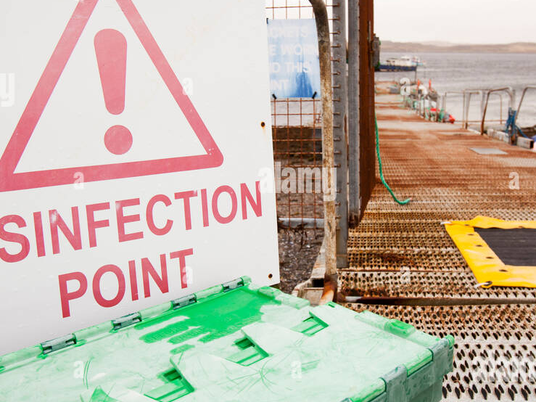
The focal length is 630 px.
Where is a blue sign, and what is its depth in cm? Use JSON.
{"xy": [294, 59], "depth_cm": 243.7}
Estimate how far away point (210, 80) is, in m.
1.432
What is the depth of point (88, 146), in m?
1.269
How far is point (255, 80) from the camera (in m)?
1.520
